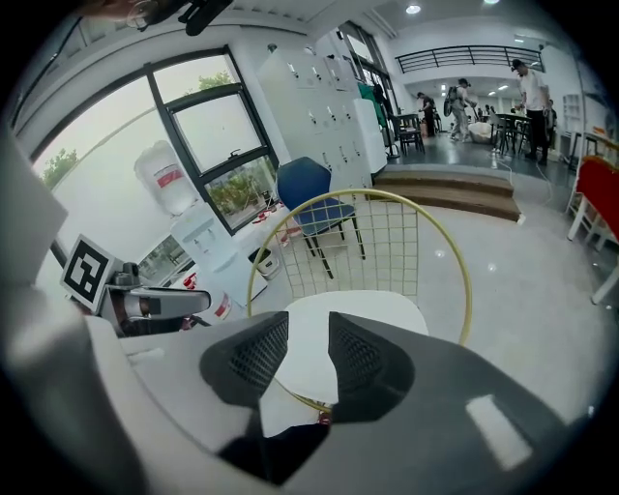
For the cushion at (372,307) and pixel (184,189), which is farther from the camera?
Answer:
Pixel (184,189).
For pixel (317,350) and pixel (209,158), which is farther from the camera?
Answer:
Pixel (209,158).
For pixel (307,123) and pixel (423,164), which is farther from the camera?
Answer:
Pixel (423,164).
